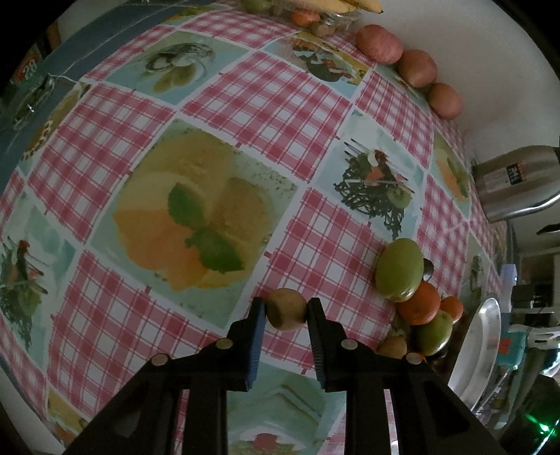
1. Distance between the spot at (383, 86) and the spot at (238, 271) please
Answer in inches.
11.9 inches
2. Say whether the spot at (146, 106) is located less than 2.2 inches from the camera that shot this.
Nope
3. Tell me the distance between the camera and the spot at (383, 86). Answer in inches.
8.4 inches
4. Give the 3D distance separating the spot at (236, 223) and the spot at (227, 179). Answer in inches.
1.3 inches
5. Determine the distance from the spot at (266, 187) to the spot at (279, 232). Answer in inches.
1.3 inches
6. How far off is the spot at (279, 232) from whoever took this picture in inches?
5.8 inches
